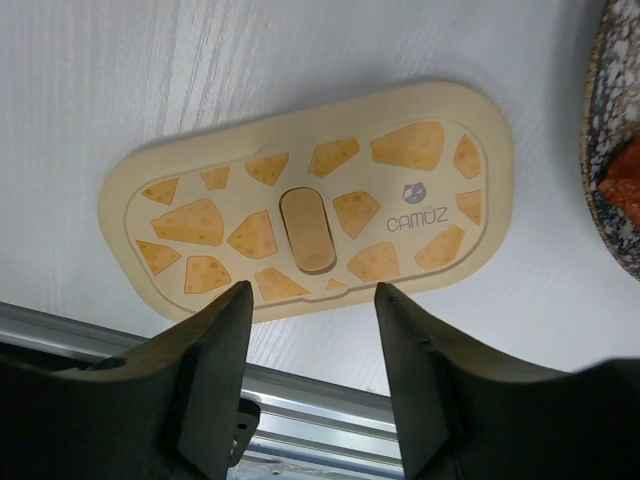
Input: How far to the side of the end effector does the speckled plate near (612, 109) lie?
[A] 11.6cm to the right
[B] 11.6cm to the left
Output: A
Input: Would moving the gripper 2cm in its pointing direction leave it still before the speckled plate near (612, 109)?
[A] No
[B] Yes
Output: B
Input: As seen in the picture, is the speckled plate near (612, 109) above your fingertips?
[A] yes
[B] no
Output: A
